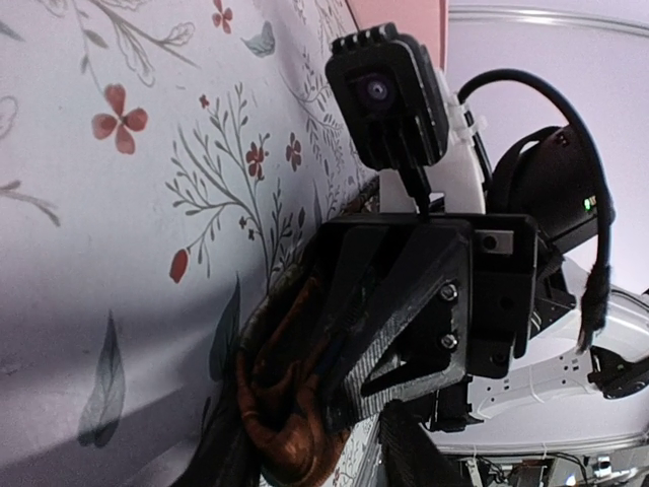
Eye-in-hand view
Operator: What's the camera's distance to the surface at (563, 153) in mm? Leave out the unit.
Robot: 153
Operator: What's the camera's distance to the surface at (129, 306) in mm? Leave out the unit.
Robot: 62
Operator: What's the camera's distance to the surface at (204, 169) in mm? Leave out the unit.
Robot: 86
